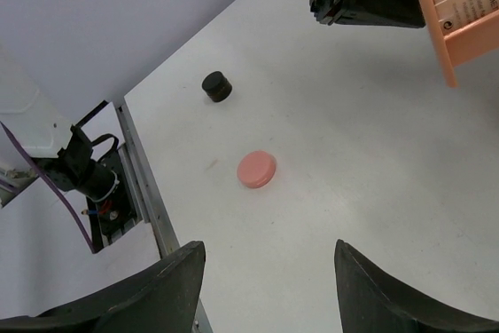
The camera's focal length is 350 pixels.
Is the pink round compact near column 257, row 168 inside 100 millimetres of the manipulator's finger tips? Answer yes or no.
no
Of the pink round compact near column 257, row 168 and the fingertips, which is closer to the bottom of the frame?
the fingertips
